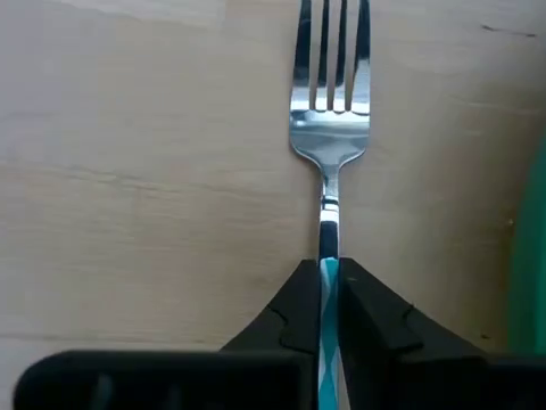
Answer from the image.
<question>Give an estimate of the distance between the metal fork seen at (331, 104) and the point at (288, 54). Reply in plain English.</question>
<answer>Straight-line distance, the metal fork seen at (331, 104) to the point at (288, 54): 2.0cm.</answer>
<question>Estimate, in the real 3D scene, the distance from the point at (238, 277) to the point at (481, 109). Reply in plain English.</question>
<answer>The distance of the point at (238, 277) from the point at (481, 109) is about 9.3cm.</answer>
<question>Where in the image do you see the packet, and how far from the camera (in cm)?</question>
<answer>I can't answer that: there isn't a packet in the photo.</answer>
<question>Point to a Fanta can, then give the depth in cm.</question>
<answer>I'd need a view that shows the Fanta can, and this one doesn't.</answer>
